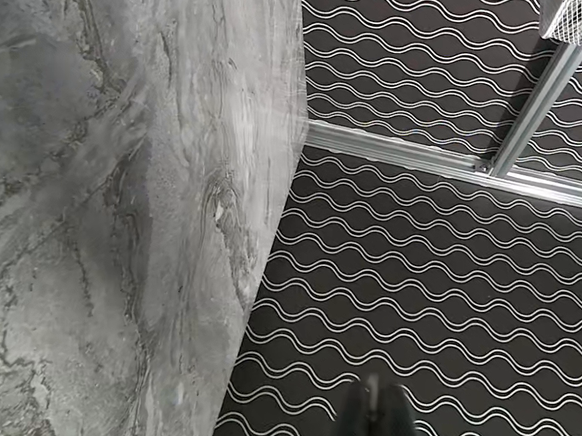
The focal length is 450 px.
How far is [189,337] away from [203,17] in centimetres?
30.1

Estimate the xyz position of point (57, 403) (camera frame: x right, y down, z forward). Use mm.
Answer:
(-130, 98, 309)

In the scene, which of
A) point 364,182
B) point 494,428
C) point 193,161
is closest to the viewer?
point 193,161

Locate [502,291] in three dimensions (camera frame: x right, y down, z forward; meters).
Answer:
(0.382, 0.125, 0.769)

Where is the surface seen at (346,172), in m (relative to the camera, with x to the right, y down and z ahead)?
(0.114, -0.089, 0.900)

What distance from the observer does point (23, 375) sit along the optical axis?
0.272 m

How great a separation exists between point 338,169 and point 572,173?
46.9 cm

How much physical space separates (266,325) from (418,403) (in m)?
0.271

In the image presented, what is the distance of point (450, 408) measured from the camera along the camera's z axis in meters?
0.703

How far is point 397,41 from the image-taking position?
66.6 cm

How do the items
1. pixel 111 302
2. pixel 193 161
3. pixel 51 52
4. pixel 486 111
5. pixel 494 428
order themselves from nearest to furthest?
1. pixel 51 52
2. pixel 111 302
3. pixel 193 161
4. pixel 494 428
5. pixel 486 111

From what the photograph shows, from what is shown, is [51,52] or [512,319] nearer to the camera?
[51,52]

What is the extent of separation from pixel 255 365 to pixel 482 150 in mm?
547

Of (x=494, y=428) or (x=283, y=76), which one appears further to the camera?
(x=494, y=428)

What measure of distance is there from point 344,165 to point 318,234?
0.151 meters

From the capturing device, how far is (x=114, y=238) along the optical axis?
1.034 ft

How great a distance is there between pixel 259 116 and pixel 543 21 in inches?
13.46

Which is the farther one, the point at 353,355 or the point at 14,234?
the point at 353,355

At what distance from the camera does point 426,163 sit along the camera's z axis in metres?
0.879

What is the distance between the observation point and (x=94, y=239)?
0.296 meters

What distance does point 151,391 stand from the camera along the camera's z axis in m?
0.443

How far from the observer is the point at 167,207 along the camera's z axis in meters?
0.376

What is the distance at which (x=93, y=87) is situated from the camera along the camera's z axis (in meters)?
0.256
